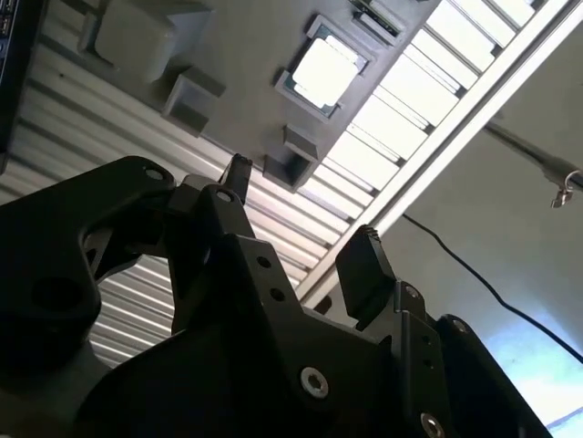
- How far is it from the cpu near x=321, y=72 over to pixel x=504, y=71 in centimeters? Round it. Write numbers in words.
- Sixteen centimetres
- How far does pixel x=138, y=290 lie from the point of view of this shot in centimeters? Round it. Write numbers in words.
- Forty-four centimetres
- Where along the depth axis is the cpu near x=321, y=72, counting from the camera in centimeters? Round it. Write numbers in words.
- Twenty-nine centimetres
